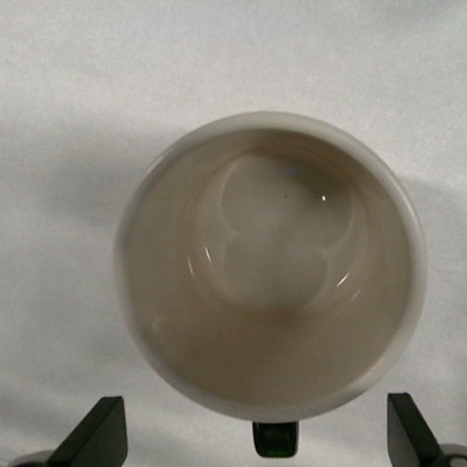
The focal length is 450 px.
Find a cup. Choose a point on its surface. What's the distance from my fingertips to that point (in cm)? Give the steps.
Where the fingertips would meet: pixel (258, 401), depth ≈ 16.4 cm
Cup: pixel (270, 255), depth ≈ 21.0 cm
Ahead = object depth − fingertip depth = 21.0 − 16.4 = 4.6 cm
Right of the fingertips ≈ 0.3 cm
Down from the fingertips ≈ -5.2 cm
Straight-line distance = √(ahead² + right² + down²) = √(4.6² + 0.3² + (-5.2)²) = 6.9 cm
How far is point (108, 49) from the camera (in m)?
0.201
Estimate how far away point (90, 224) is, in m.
0.212
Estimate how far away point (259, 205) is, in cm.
20.7
